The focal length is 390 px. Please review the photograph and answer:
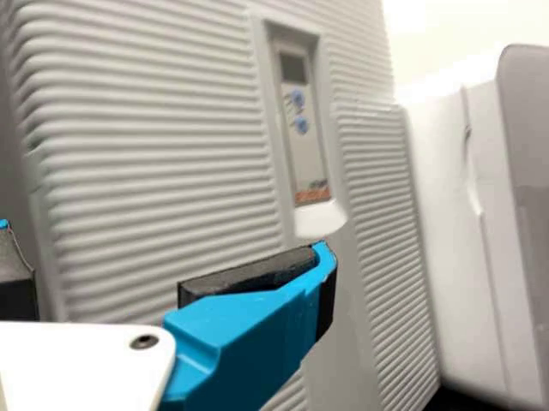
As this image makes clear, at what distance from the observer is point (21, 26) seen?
0.433ft

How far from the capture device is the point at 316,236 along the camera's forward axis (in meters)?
0.21

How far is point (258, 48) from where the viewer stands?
0.632ft

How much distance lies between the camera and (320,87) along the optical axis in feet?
0.73

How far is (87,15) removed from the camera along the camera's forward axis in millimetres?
142

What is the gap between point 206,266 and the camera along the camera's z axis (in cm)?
16.4
